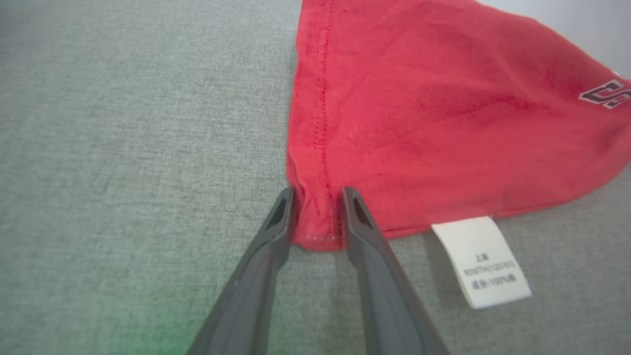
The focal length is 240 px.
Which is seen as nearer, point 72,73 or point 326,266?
point 326,266

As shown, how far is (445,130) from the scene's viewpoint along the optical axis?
136mm

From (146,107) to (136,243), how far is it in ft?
0.225

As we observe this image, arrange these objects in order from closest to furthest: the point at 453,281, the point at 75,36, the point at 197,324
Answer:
the point at 197,324 < the point at 453,281 < the point at 75,36

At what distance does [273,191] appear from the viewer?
102mm

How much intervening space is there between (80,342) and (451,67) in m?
0.212

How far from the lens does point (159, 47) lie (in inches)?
5.46

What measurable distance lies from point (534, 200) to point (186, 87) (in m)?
0.201

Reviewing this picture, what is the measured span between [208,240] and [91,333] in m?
0.045

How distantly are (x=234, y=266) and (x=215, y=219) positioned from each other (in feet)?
0.066

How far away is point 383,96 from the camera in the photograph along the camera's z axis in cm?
13.4

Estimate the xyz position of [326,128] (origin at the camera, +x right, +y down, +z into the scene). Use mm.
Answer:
(6, -31, 125)

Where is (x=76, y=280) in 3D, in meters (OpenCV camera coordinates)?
(-0.082, 0.032, 0.076)

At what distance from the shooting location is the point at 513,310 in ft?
0.319

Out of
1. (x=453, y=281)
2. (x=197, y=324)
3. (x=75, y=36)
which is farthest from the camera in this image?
(x=75, y=36)

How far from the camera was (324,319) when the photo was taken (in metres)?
0.084

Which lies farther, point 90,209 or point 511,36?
point 511,36

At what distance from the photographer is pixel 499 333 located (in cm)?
9.2

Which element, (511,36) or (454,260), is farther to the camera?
(511,36)

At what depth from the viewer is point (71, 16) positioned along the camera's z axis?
14.7 cm

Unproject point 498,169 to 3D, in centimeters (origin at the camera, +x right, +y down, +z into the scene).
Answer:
(10.1, -1.0, 12.8)

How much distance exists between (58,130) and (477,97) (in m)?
0.220

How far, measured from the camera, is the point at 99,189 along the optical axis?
0.091 m
